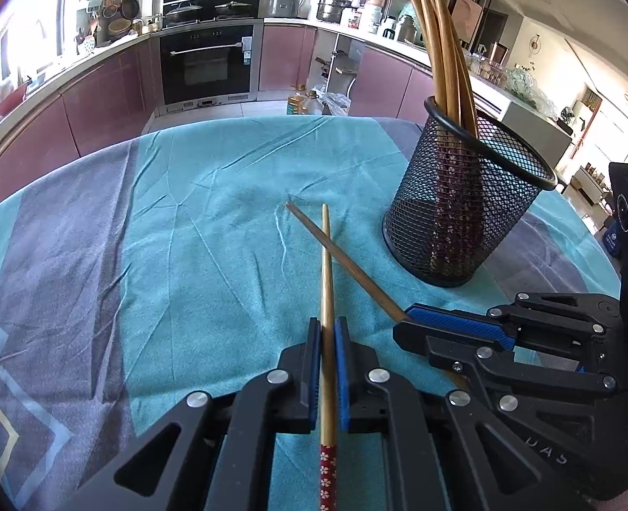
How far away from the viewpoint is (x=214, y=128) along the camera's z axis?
0.222 metres

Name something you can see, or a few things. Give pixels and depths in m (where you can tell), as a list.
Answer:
- lighter chopstick [327, 281]: 0.141 m
- black mesh holder [464, 205]
- worktop [188, 256]: 0.149 m

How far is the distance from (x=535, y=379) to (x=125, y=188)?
28.2cm

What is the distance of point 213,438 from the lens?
6.1 cm

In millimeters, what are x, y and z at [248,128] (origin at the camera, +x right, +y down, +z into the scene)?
(-65, -123, 228)

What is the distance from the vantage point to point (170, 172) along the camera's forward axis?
0.188 m

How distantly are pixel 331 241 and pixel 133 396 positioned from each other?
146mm

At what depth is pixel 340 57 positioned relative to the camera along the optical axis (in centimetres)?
127.9

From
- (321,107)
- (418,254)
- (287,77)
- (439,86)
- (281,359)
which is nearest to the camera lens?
(281,359)

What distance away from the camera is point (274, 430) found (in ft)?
0.220

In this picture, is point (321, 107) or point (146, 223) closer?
point (146, 223)

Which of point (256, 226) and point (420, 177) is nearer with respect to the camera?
point (420, 177)

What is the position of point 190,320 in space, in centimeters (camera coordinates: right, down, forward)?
(-6.6, 3.4, 12.6)

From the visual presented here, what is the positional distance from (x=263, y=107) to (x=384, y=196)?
7.157 ft

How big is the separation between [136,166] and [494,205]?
0.270 meters

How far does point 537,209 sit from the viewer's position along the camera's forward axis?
255mm

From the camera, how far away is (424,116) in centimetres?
75.6

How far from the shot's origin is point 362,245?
17.3cm
